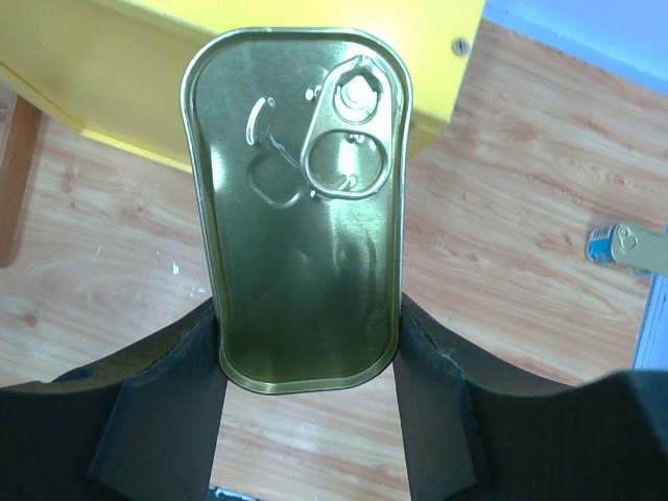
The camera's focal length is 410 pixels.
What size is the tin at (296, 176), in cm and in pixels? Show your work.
Physical size ≈ 9.7 cm
Opposite edges: (296, 29), (296, 390)
Size in the image = 390 − 29 = 361 px
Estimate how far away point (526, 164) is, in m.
0.564
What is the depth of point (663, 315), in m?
0.585
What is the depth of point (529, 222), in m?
0.557
